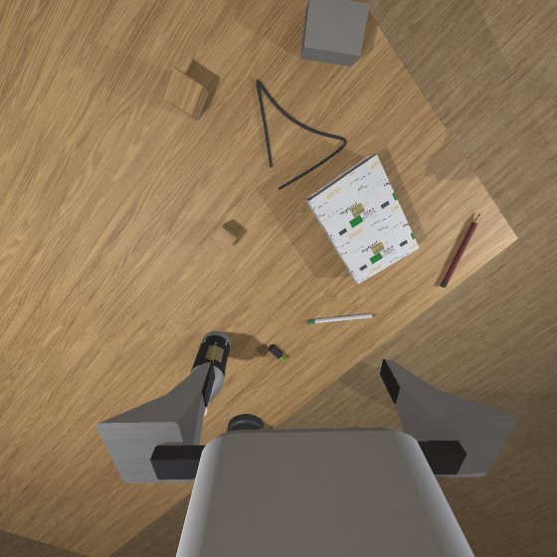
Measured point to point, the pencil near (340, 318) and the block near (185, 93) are 448 millimetres apart.
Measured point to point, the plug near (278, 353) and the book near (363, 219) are 316 millimetres apart.
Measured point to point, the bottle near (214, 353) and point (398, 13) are 1192 millimetres apart.
